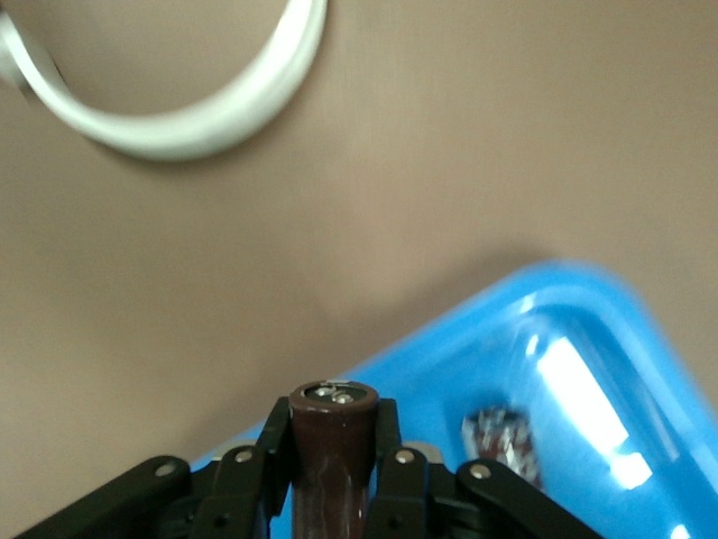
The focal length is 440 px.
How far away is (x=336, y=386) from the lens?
0.156 meters

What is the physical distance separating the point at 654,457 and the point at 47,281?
31.6cm

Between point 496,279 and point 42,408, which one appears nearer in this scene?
point 496,279

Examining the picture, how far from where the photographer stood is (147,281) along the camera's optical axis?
228 mm

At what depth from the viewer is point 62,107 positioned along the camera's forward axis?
0.205 m

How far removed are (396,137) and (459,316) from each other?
0.093m

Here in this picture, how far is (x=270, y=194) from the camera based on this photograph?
220mm

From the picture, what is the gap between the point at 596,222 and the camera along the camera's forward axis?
20.2cm

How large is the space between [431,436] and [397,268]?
0.082 meters

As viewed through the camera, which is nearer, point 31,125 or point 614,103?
point 614,103

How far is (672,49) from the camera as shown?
197 mm

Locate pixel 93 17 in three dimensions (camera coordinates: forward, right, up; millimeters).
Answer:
(230, -144, 137)

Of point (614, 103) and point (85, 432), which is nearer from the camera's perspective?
point (614, 103)

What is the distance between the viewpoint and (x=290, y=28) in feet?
0.632

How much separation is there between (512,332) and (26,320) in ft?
0.843

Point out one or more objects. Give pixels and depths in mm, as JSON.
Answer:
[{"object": "brown cylindrical capacitor", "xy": [333, 449], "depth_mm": 131}]

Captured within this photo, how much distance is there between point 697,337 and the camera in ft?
0.647

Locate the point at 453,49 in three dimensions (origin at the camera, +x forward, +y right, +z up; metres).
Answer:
(0.209, 0.044, 0.108)
